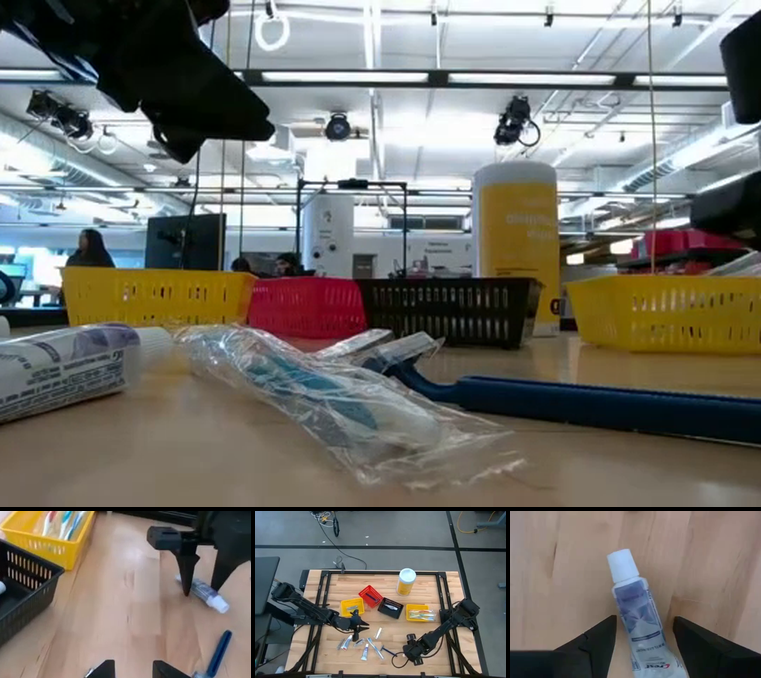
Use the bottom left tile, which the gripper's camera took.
Relative to the end effector, the black basket at <15, 612> falls on the left.
To line the gripper up with the tube at <209, 598>, it needs to move 132 mm to the right.
In the pointing direction, the distance still to close between the jaws and the black basket at <15, 612> is 142 mm.
